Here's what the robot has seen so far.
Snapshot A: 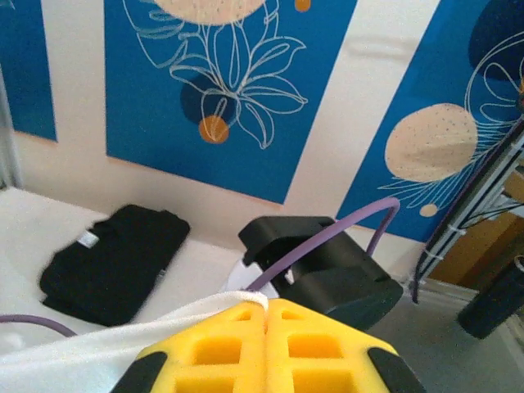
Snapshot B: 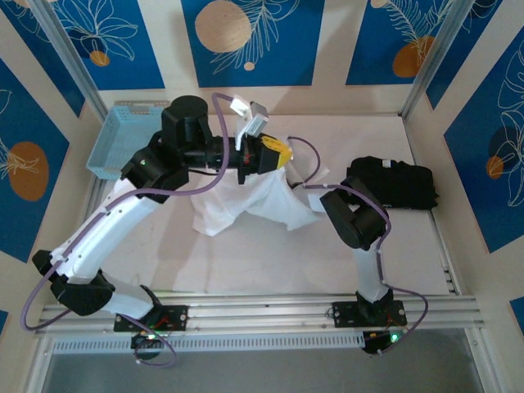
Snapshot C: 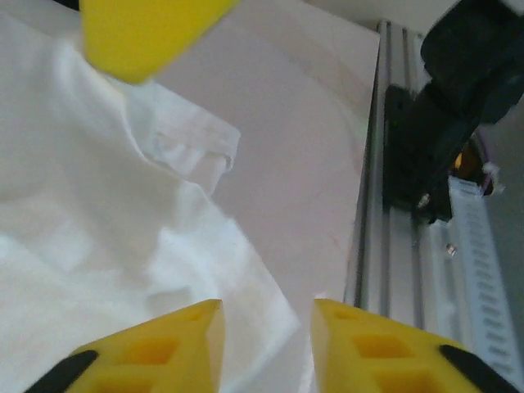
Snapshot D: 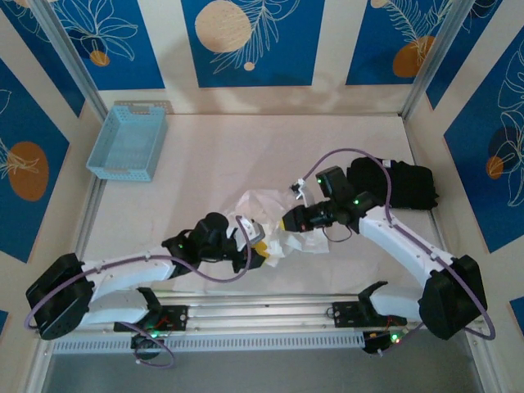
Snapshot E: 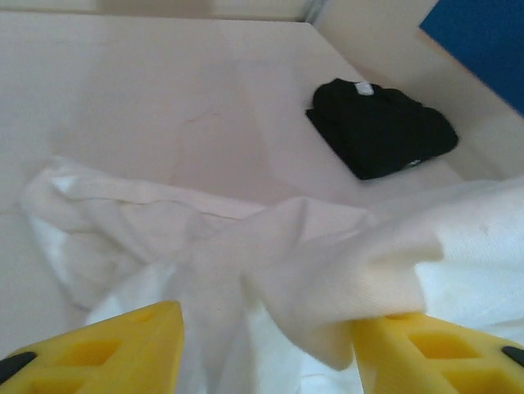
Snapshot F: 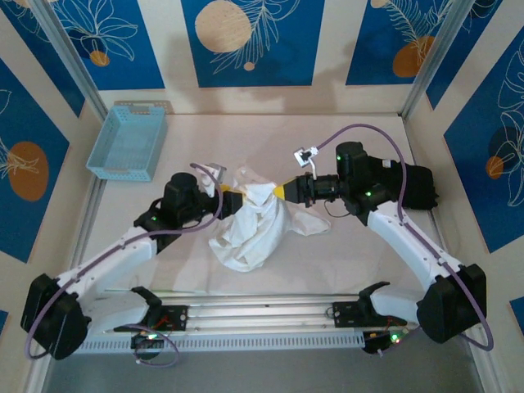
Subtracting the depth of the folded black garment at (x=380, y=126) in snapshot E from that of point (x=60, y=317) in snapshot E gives -263 millimeters.
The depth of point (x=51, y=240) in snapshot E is 253 millimeters.
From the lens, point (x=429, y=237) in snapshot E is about 79 millimeters away.
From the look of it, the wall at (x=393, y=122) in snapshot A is 612 millimeters from the camera.
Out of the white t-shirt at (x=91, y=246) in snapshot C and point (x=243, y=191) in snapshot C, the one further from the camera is point (x=243, y=191) in snapshot C.
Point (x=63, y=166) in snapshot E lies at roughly 297 millimeters from the camera.
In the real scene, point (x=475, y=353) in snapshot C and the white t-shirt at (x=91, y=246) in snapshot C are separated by 287 millimeters, point to point.
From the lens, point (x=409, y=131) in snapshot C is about 324 millimeters away.
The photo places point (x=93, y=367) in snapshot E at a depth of 60 millimeters.
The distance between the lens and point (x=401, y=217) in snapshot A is 729 millimeters.
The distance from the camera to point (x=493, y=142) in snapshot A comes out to 618 millimeters.
